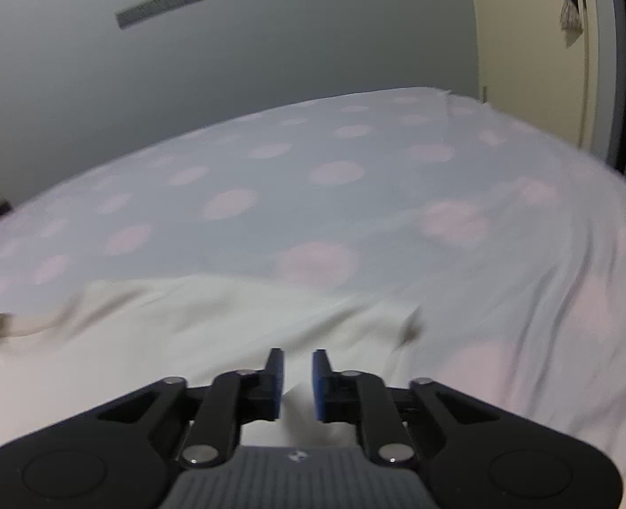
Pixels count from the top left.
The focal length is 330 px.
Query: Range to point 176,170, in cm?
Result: 61.3 cm
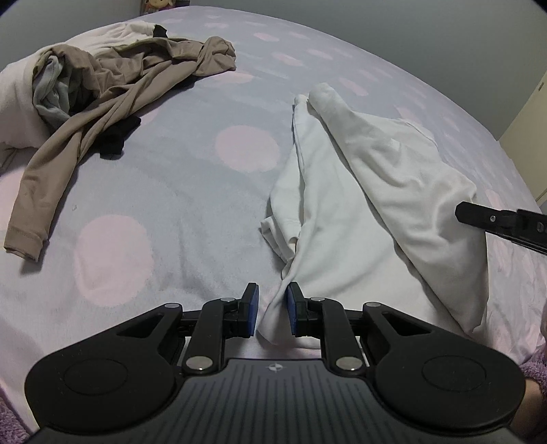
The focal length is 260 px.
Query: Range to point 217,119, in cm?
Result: 26.7 cm
